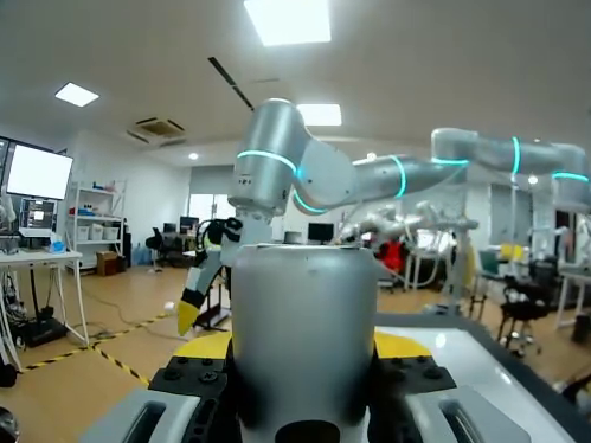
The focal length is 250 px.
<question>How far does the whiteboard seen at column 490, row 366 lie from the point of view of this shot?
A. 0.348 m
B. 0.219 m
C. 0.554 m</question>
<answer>A</answer>
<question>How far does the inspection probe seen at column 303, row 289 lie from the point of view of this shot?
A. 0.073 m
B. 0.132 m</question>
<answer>A</answer>
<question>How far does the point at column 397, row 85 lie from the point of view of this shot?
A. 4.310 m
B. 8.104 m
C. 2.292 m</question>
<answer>C</answer>
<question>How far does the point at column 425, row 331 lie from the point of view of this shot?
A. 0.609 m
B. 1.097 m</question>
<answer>A</answer>
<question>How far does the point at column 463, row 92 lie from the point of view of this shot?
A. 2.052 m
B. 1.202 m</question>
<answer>A</answer>
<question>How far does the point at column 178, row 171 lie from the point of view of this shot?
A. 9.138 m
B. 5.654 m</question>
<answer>B</answer>
